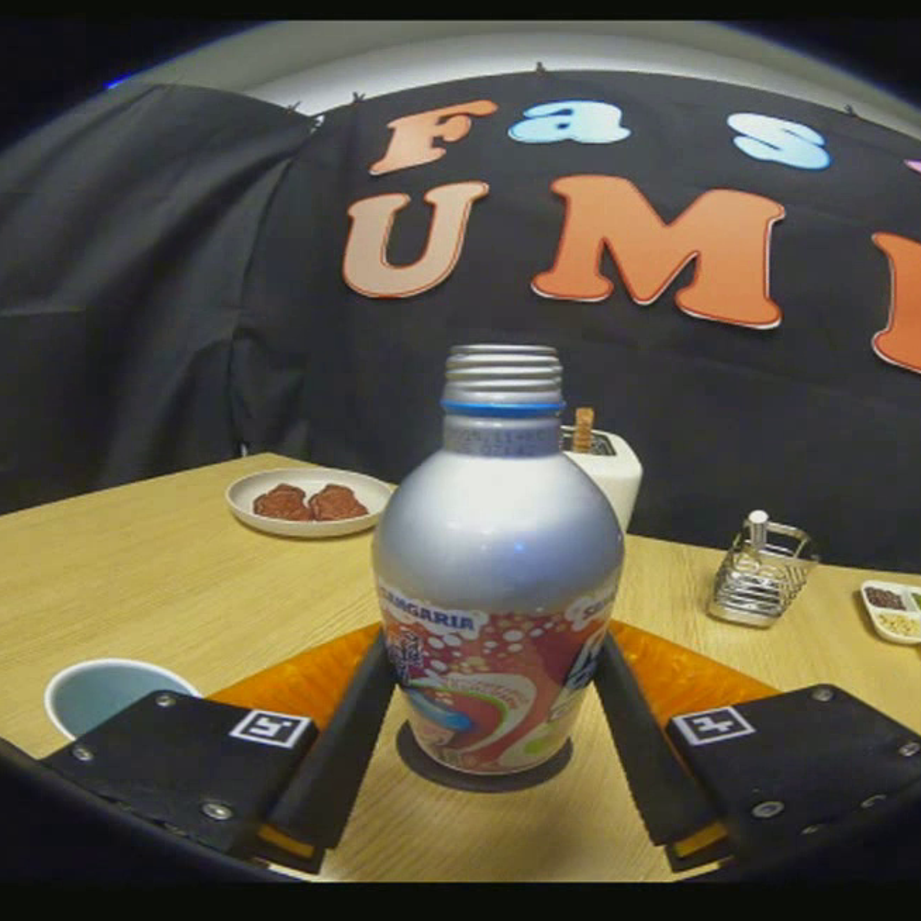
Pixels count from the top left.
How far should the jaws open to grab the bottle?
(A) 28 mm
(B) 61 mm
B
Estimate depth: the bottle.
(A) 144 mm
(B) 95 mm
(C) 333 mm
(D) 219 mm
B
